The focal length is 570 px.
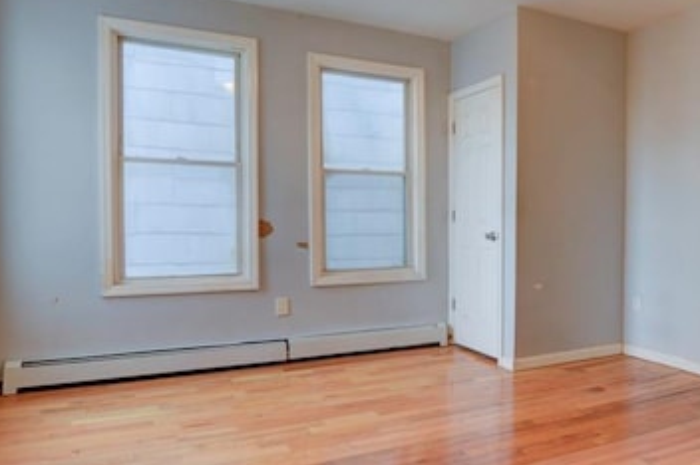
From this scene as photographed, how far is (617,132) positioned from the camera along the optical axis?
13.3 ft

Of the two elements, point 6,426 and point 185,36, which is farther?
point 185,36

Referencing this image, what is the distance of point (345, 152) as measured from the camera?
4.42 meters

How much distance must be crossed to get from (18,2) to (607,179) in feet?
13.2

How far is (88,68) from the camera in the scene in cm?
378

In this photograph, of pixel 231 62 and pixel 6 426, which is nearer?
pixel 6 426

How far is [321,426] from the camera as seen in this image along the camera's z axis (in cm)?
296

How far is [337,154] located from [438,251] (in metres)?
1.14

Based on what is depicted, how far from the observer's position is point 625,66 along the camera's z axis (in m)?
4.06

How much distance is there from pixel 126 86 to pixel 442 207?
2425 mm

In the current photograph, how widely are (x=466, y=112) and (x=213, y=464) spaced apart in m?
2.99

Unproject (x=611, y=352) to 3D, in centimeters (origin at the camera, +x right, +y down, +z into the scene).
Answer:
(201, 92, 411)

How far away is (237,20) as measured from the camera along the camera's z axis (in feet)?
13.3

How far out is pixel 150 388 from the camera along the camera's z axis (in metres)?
3.74

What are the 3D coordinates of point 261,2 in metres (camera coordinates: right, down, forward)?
(-0.59, -1.61, 4.01)

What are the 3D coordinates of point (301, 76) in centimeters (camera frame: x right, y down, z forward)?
(-33, -115, 421)

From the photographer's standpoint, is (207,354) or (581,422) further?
(207,354)

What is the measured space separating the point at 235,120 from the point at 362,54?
108 centimetres

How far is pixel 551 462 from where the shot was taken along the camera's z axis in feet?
7.83

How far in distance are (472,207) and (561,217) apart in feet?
2.28

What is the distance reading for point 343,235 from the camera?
4.43 metres
